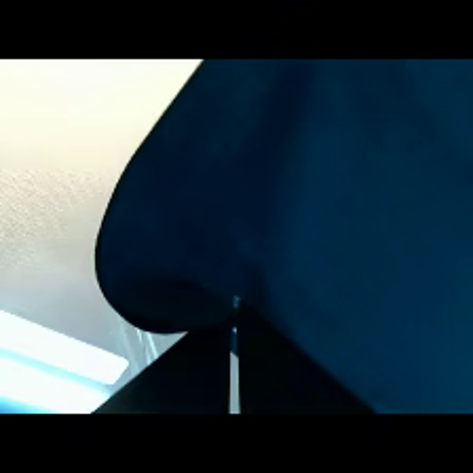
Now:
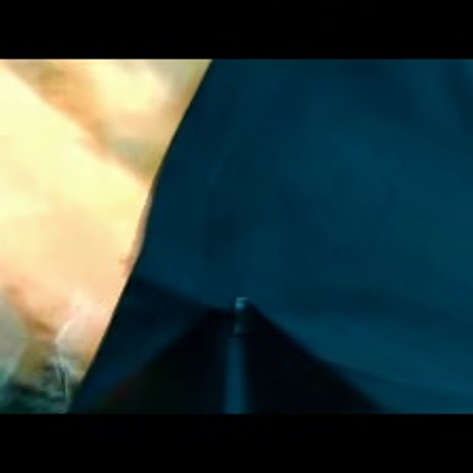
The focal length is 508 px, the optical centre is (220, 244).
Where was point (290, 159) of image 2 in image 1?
out of view
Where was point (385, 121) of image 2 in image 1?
out of view
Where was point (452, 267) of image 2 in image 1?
out of view
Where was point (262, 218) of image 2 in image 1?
out of view
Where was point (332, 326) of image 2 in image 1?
out of view
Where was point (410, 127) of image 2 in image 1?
out of view
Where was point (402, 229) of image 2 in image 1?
out of view
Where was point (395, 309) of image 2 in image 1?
out of view
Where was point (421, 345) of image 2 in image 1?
out of view
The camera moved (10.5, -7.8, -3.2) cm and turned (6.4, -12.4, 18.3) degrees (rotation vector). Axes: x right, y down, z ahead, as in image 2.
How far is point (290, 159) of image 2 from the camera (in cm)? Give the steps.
Match in image 1: out of view, so can't triangulate
Depth ≈ 17.8 cm
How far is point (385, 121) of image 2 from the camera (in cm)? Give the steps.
Match in image 1: out of view, so can't triangulate
Depth ≈ 18.2 cm
